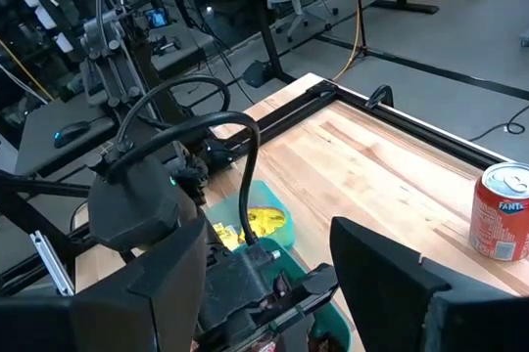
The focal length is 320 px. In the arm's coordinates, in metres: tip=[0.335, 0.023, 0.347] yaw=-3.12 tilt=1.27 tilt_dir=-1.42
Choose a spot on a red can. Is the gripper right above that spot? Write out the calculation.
Red can: pixel (512, 194)
Going straight down, the gripper lands: below the image
Gap right in the image: about 0.203 m
Gap up in the image: about 0.177 m
Image right, in the arm's axes = (cos(yaw), sin(yaw)) = (cos(-3.12), sin(-3.12)) = (-1.000, -0.022)
Image up, in the arm's axes = (-sin(yaw), cos(yaw)) = (0.022, -1.000)
Move = gap right * image right + gap up * image up = 0.203 * (-1.000, -0.022) + 0.177 * (0.022, -1.000) = (-0.199, -0.181) m
Goal = tip + move = (0.335, 0.023) + (-0.199, -0.181) = (0.136, -0.158) m
Distance to move = sqrt((-0.199)^2 + (-0.181)^2) = 0.269 m
Lined up (within 0.02 m)? 0.269 >= 0.02, so no
